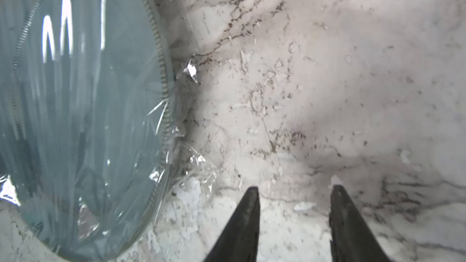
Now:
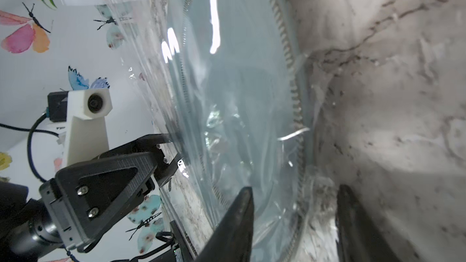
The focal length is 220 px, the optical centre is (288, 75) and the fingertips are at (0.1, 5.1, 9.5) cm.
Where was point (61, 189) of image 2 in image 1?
out of view
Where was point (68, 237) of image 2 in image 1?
out of view
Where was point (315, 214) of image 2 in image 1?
[177, 181]
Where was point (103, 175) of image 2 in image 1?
out of view
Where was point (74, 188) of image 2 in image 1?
out of view
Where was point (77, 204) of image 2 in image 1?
out of view
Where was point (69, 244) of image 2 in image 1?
out of view
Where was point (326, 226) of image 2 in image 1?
[187, 185]
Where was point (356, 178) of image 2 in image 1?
[207, 140]
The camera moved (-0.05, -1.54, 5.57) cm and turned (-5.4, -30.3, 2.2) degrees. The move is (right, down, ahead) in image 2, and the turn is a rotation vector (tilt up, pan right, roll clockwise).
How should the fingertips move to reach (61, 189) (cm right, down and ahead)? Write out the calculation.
Match in image 1: out of view, so can't triangulate
Depth by eye ≈ 18.6 cm
Right of the camera ≈ -19.2 cm
Down from the camera ≈ 9.0 cm
From the fingertips = (right, down, depth) - fingertips = (-19.2, 9.0, 18.6) - (0.1, 5.1, 9.5) = (-19.3, 3.9, 9.1) cm
Between the fingers? no
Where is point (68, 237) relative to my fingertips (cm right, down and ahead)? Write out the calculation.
Match in image 1: out of view, so can't triangulate
Depth by eye ≈ 18.8 cm
Right of the camera ≈ -18.9 cm
Down from the camera ≈ 12.9 cm
From the fingertips = (right, down, depth) - fingertips = (-18.9, 12.9, 18.8) - (0.1, 5.1, 9.5) = (-19.0, 7.8, 9.3) cm
Between the fingers? no
